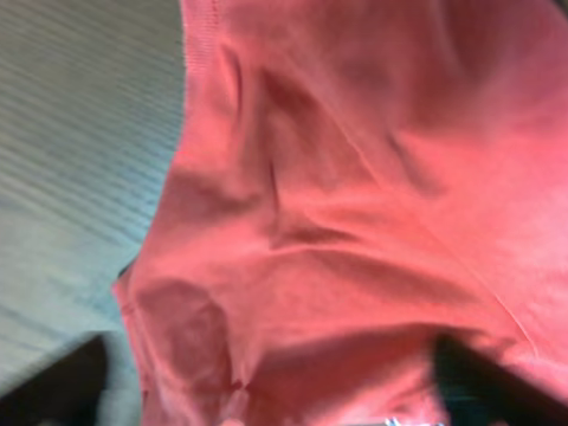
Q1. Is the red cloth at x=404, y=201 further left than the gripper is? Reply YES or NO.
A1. NO

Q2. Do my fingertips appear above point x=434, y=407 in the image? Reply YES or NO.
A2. YES

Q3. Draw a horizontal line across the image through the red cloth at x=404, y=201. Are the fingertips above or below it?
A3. below

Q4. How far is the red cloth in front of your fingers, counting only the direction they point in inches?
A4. 3.9in

